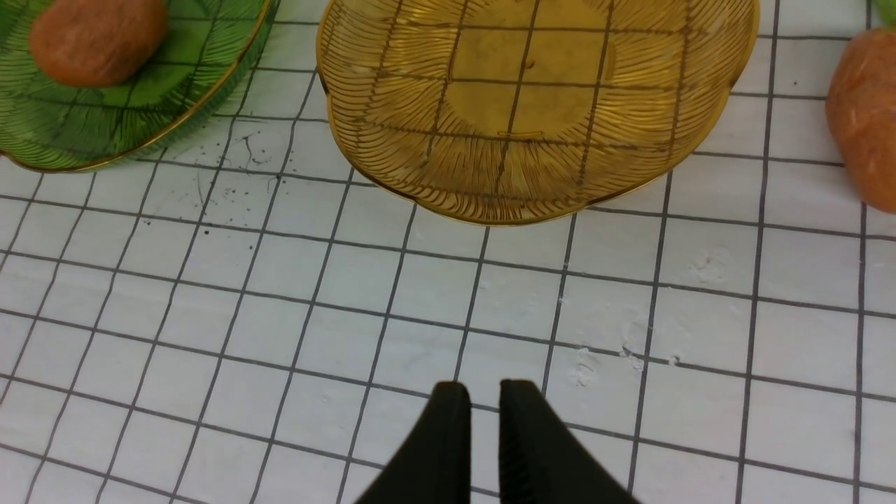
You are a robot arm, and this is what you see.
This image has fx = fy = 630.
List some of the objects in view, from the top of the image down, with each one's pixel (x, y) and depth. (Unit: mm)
- brown potato: [76, 43], 425 mm
- brown potato: [861, 101], 297 mm
- yellow glass bowl: [489, 112], 397 mm
- green glass bowl: [46, 125], 470 mm

